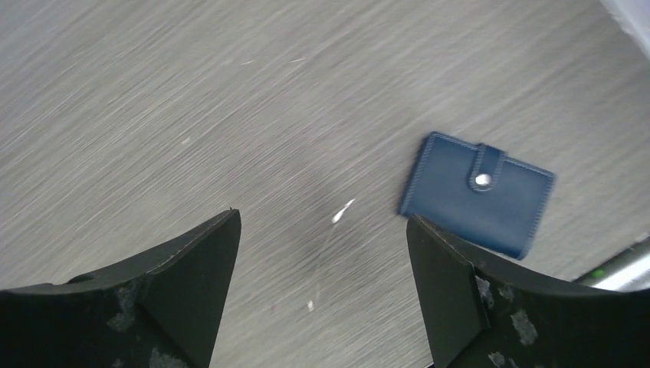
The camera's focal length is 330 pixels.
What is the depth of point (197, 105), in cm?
32.0
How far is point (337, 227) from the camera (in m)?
0.296
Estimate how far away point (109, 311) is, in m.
0.063
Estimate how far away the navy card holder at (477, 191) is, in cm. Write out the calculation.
Actual size ≈ 10.6 cm
Edges: (413, 168), (540, 217)
Size in the image = √((540 − 413)² + (217 − 168)²) = 136 px
Depth = focal length × actual size ÷ size in the image = 330 × 10.6 ÷ 136 = 25.7 cm
